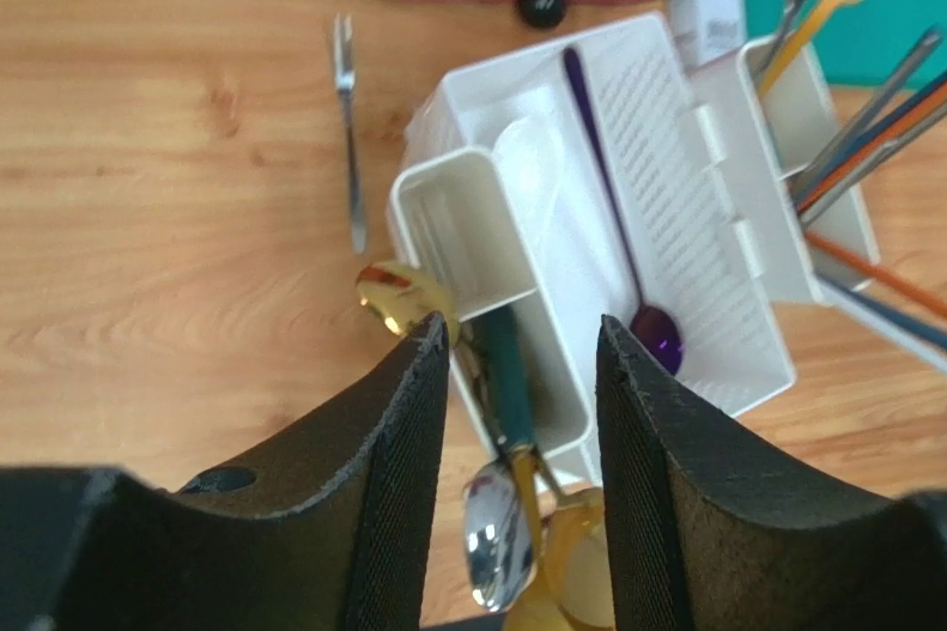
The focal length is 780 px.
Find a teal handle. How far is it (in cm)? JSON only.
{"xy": [496, 323], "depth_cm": 32.9}
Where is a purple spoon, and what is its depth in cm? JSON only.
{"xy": [666, 329], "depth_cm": 43.9}
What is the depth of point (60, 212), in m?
0.385
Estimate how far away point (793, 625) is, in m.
0.046
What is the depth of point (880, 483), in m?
0.525
